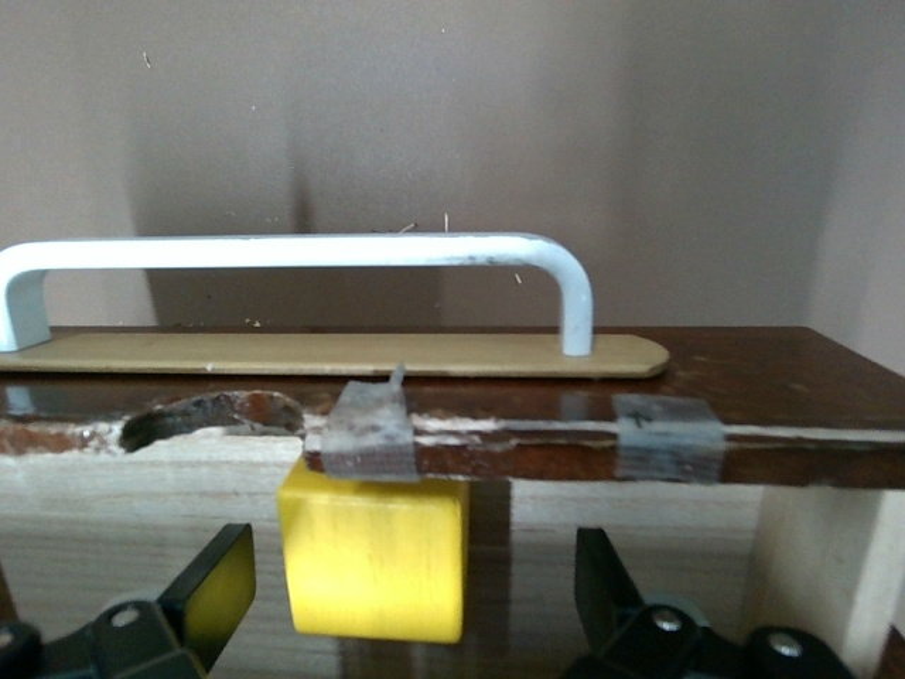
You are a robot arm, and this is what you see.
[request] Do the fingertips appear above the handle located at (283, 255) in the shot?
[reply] No.
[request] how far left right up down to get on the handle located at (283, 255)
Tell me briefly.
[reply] Adjust 0.03 m to the left and 0.08 m up.
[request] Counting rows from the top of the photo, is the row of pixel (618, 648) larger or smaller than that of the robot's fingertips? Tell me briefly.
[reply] The row number is larger for pixel (618, 648).
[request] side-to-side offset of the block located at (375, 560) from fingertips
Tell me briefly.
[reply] 0.01 m to the left.
